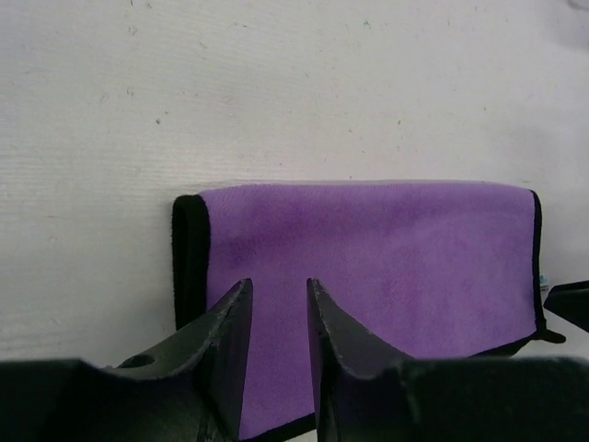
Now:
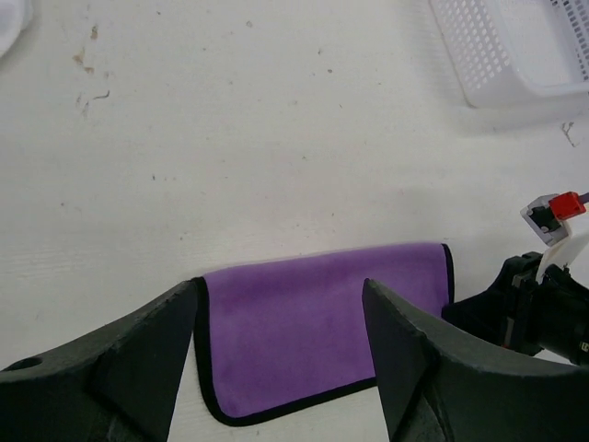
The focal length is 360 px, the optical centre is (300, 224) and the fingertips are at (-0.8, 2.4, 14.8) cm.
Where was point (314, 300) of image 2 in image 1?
[368, 253]
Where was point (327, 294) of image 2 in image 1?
[386, 245]
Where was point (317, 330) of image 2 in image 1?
[368, 299]
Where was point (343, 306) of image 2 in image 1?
[406, 265]
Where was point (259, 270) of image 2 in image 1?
[293, 197]
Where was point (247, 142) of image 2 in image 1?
out of view
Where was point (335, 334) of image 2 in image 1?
[392, 307]
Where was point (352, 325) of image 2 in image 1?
[413, 294]
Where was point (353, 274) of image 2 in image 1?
[423, 219]
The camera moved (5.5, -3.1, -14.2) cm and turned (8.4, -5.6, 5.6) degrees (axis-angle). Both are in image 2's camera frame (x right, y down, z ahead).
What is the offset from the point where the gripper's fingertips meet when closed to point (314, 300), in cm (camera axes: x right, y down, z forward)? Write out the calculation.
Same point in image 1: (368, 253)
Lens distortion: small
Corrected for the turn = (368, 253) rotated by (-8.4, 5.6, -5.6) degrees = (412, 300)
Disparity in x = 412 − 314 = 98 px
Pixels from centre = 412 − 300 = 112 px
Depth = (focal length × move right − pixels from centre × move ahead) ÷ disparity = (360 × 5.5 − 112 × (-14.2)) ÷ 98 = (1980 − (-1590.4)) ÷ 98 = 3570.4 ÷ 98 = 36.4 cm
Right of the camera = (x − centre x) × depth ÷ focal length = (314 − 300) × 36.4 ÷ 360 = 1.4 cm
Down from the camera = (y − centre y) × depth ÷ focal length = (300 − 224) × 36.4 ÷ 360 = 7.7 cm
Offset = (right, down, depth) − fingertips = (1.4, 7.7, 36.4) − (-0.8, 2.4, 14.8) = (2.2, 5.3, 21.6) cm
If I closed now, would that point be between the fingertips? no
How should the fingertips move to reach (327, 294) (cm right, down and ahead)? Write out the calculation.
Same point in image 1: (386, 245)
Lens distortion: small
Corrected for the turn = (386, 245) rotated by (-8.4, 5.6, -5.6) degrees = (431, 289)
Disparity in x = 431 − 327 = 104 px
Pixels from centre = 431 − 300 = 131 px
Depth = (focal length × move right − pixels from centre × move ahead) ÷ disparity = (360 × 5.5 − 131 × (-14.2)) ÷ 104 = (1980 − (-1860.2)) ÷ 104 = 3840.2 ÷ 104 = 36.9 cm
Right of the camera = (x − centre x) × depth ÷ focal length = (327 − 300) × 36.9 ÷ 360 = 2.8 cm
Down from the camera = (y − centre y) × depth ÷ focal length = (294 − 224) × 36.9 ÷ 360 = 7.2 cm
Offset = (right, down, depth) − fingertips = (2.8, 7.2, 36.9) − (-0.8, 2.4, 14.8) = (3.6, 4.8, 22.1) cm
If I closed now, would that point be between the fingertips? no
